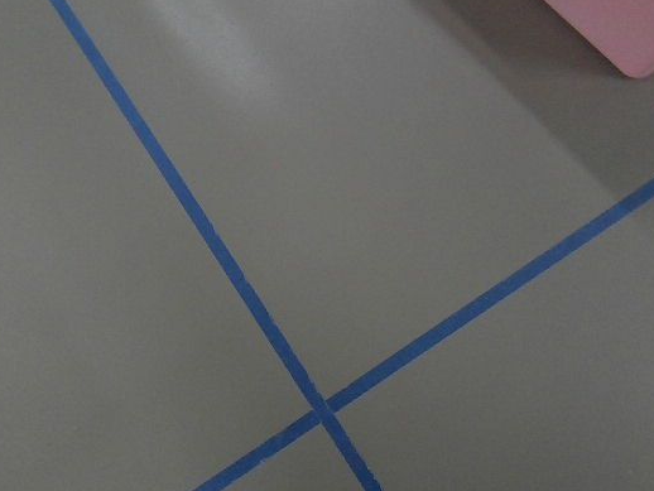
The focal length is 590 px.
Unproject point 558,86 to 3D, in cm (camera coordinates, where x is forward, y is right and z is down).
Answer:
(41.0, 15.9, -10.9)

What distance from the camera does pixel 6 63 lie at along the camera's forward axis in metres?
0.427

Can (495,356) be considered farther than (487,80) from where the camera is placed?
No

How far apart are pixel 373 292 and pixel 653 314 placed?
0.181 meters

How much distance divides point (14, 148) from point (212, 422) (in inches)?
9.52

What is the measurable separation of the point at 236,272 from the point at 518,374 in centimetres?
19.7

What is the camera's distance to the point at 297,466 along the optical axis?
378mm

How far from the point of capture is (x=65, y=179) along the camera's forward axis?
1.352 feet

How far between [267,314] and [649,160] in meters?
0.276

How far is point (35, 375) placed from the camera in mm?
392

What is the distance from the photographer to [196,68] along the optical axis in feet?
1.383

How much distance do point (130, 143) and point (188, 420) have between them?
0.197 metres

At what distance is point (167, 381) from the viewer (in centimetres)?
38.9

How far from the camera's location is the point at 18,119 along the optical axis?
16.54 inches

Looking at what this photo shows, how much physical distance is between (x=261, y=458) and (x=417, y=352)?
0.123 meters

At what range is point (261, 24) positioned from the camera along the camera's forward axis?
42.5 centimetres

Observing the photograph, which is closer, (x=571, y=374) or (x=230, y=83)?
(x=571, y=374)

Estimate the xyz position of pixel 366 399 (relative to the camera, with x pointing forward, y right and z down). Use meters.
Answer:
(0.383, 0.026, 0.101)

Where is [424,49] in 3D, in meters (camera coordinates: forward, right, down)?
(0.417, 0.069, -0.138)

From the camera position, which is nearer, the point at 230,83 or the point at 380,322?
the point at 380,322

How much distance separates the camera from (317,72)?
1.371 ft
